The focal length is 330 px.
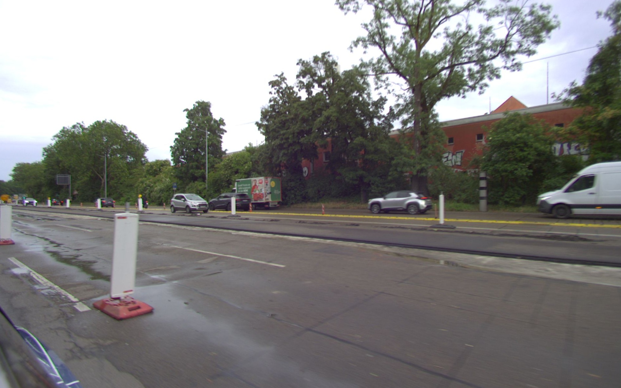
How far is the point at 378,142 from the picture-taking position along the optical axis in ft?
82.3

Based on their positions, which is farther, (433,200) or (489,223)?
(433,200)

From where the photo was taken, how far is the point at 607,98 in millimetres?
18335

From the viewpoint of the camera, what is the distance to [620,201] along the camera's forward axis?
1428 centimetres

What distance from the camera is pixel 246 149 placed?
127ft

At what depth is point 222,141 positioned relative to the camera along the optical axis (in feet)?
160

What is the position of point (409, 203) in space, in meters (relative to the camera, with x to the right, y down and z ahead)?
(6.14, 0.60, 20.38)

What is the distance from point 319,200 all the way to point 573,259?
24.8m

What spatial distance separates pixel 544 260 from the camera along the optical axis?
725 centimetres

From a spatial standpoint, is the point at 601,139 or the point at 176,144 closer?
the point at 601,139

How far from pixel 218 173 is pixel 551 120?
1352 inches

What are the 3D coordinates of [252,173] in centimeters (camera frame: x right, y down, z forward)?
(-692, -237, 3901)

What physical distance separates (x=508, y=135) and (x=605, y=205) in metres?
6.04

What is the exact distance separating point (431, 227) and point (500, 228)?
245cm

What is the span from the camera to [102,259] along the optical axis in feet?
28.3

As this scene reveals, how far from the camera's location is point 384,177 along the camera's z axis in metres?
30.6

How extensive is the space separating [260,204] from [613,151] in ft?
80.1

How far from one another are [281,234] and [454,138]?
76.7 ft

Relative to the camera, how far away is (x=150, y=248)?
32.6 ft

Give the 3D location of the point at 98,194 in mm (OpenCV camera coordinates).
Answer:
(-45375, 166, 69125)

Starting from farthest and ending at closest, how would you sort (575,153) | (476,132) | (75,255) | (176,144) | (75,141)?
(75,141) → (176,144) → (476,132) → (575,153) → (75,255)

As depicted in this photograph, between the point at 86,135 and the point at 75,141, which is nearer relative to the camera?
the point at 75,141

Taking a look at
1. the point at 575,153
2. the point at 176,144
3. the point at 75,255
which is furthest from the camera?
the point at 176,144
